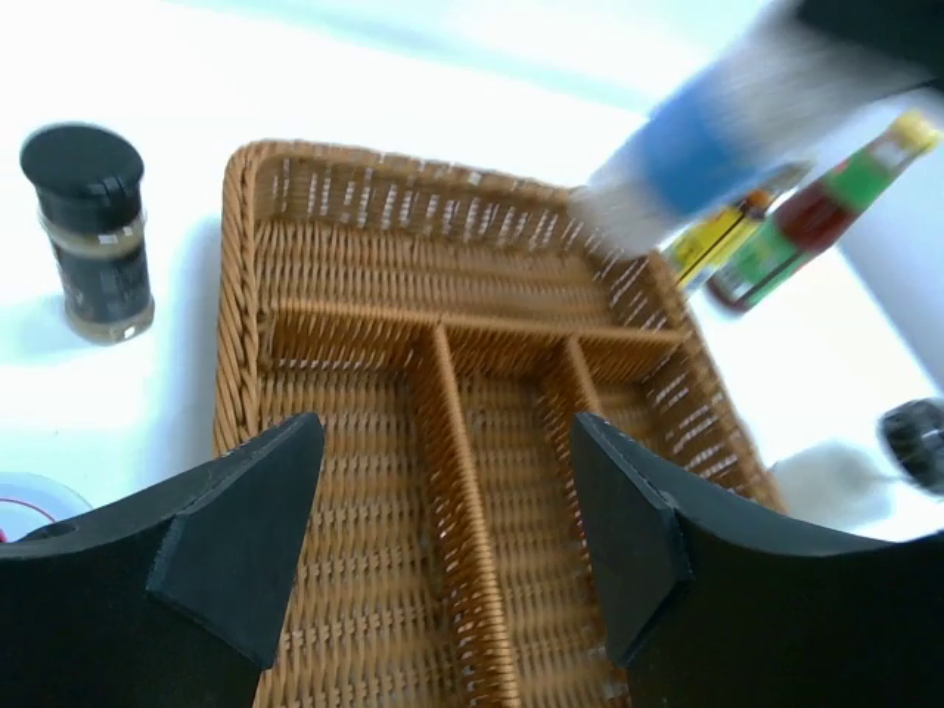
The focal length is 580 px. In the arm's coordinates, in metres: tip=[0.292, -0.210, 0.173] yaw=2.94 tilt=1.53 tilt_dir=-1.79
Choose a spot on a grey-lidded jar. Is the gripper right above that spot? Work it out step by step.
Grey-lidded jar: at (83, 170)
Spot straight below the gripper: (321, 585)
Error right in the picture ≈ -0.130 m
Error up in the picture ≈ 0.114 m
Picture right, in the arm's axes = (cos(yaw), sin(yaw)) = (cos(2.94), sin(2.94)) = (-0.980, 0.200)
Picture up, in the arm's axes = (-sin(yaw), cos(yaw)) = (-0.200, -0.980)
Move = error right · picture right + error up · picture up = -0.130 · (-0.980, 0.200) + 0.114 · (-0.200, -0.980) = (0.105, -0.138) m
New position = tip + move = (0.292, -0.210) + (0.105, -0.138) = (0.397, -0.348) m
Length of the move = √(0.105² + (-0.138)²) = 0.173 m
Lined up (within 0.02 m)? 0.173 ≥ 0.02, so no
